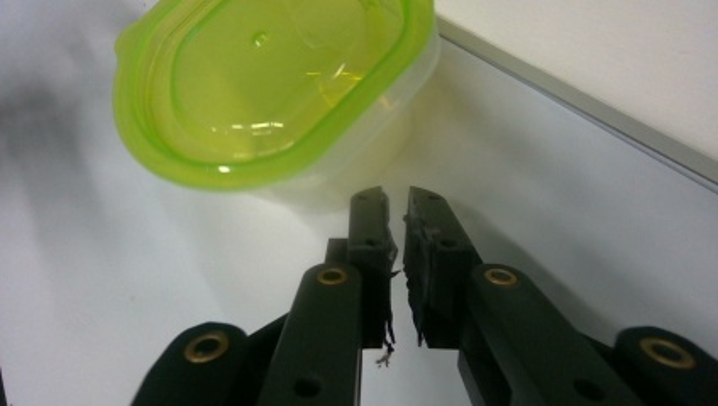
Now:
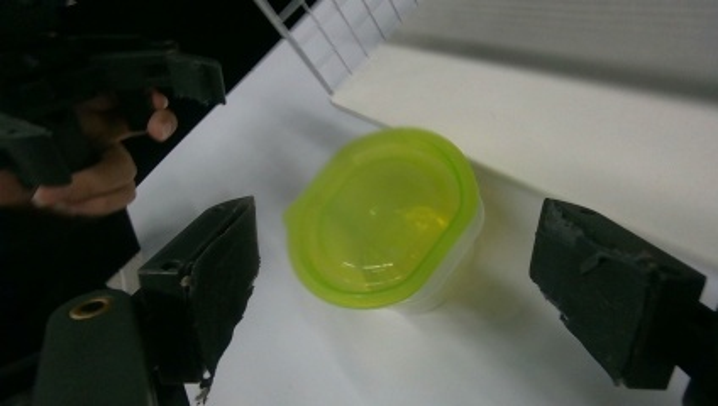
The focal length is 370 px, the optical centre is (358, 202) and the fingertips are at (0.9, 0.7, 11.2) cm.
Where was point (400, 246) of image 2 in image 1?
[299, 98]
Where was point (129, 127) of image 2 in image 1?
out of view
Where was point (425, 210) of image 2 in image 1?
[344, 43]
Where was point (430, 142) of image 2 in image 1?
out of view
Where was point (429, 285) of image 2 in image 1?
[328, 159]
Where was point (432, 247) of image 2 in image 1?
[342, 99]
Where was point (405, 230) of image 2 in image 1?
[309, 75]
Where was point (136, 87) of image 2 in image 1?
out of view
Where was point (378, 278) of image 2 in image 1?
[256, 143]
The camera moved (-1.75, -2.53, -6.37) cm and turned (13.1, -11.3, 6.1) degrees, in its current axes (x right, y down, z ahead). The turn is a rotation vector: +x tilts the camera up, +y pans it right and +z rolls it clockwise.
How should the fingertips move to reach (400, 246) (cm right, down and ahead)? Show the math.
Same point in image 1: (299, 98)
Lens distortion: small
Without the rotation = (299, 98) rotated by (-13.1, 11.3, -6.1) degrees = (368, 189)
Shift in y = 189 - 246 = -57 px
Pixels from centre = 189 - 202 = -13 px
Depth = (focal length * move down - pixels from centre * move ahead) / shift = (370 * (-2.53) - (-13) * (-6.37)) / (-57) = (-936.1 - 82.81) / (-57) = -1018.91 / (-57) = 17.9 cm
Right of the camera = (x - centre x) * depth / focal length = (400 - 358) * 17.9 / 370 = 2.0 cm
Down from the camera = (y - centre y) * depth / focal length = (246 - 202) * 17.9 / 370 = 2.1 cm
From the fingertips = (right, down, depth) - fingertips = (2.0, 2.1, 17.9) - (0.9, 0.7, 11.2) = (1.1, 1.4, 6.7) cm
Would closing now pinch that exact spot? no
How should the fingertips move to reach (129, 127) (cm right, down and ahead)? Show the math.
Same point in image 1: out of view, so can't triangulate
Depth: about 23.8 cm
Right of the camera: about -14.9 cm
Down from the camera: about -4.9 cm
From the fingertips = (right, down, depth) - fingertips = (-14.9, -4.9, 23.8) - (0.9, 0.7, 11.2) = (-15.8, -5.6, 12.6) cm
Would closing now pinch that exact spot? no
